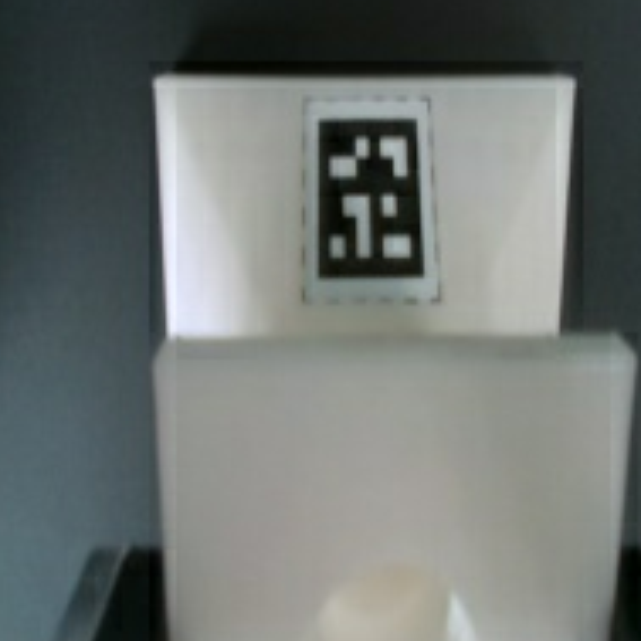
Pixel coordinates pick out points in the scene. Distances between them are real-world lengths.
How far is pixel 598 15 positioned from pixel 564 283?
3.5cm

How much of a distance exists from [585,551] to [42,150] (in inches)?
4.56

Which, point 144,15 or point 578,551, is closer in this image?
point 578,551

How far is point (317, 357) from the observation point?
0.063m

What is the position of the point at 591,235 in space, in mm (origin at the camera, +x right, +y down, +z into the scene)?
(64, -11, 123)

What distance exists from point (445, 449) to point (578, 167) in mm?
77

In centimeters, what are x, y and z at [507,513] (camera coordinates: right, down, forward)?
(2.3, 1.3, 6.5)

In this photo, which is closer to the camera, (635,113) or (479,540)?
(479,540)

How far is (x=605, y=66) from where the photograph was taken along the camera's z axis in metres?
0.117

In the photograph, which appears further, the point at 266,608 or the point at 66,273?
the point at 66,273

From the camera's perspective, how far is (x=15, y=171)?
0.123 m

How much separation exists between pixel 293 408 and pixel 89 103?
0.265 feet

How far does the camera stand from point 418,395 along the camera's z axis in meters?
0.063

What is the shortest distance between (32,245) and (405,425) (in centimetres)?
9.9

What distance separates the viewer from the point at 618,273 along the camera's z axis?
0.410 feet

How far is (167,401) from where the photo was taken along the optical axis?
0.063 meters

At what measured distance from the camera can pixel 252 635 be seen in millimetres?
67

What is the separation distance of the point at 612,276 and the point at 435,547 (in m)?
0.084

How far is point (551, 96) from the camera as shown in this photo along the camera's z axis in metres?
0.114

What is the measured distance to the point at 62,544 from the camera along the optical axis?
137mm

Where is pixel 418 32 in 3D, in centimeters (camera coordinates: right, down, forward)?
(2.2, -3.6, 11.7)
